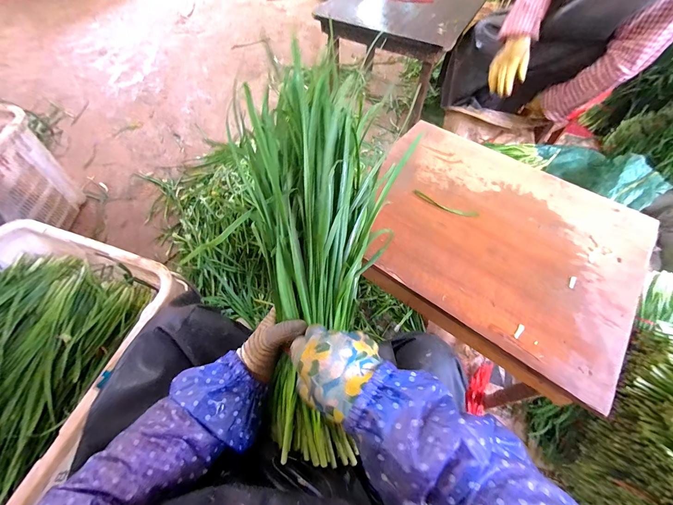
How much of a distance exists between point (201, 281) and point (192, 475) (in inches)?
24.48

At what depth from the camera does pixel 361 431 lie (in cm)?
26.3

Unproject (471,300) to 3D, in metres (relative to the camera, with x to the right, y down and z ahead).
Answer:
(0.240, 0.085, 0.529)

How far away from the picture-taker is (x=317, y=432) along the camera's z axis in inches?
14.00

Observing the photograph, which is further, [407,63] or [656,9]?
[407,63]

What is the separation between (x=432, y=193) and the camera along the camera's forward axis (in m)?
0.67

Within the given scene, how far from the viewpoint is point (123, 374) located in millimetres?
407

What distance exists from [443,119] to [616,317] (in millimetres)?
949

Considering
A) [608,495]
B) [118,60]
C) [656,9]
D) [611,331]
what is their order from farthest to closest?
[118,60] > [656,9] > [608,495] > [611,331]

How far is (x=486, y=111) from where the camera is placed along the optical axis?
1122 millimetres

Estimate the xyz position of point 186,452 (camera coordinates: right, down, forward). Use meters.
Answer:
(-0.161, 0.213, 0.319)

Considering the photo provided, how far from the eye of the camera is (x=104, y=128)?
4.314 ft

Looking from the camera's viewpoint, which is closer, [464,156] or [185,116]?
[464,156]

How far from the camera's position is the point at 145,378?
0.41 metres

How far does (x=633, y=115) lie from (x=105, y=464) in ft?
6.04

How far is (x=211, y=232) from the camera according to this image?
0.86 metres

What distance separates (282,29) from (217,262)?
165.1cm

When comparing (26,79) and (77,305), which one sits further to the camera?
(26,79)

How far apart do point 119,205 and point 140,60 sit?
955 millimetres

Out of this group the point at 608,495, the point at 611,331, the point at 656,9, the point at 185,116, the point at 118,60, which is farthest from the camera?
the point at 118,60

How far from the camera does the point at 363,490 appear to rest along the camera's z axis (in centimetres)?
37.7

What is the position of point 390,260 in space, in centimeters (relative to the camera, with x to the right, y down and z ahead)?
(10.6, 1.6, 58.0)

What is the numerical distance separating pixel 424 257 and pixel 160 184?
1.08 meters
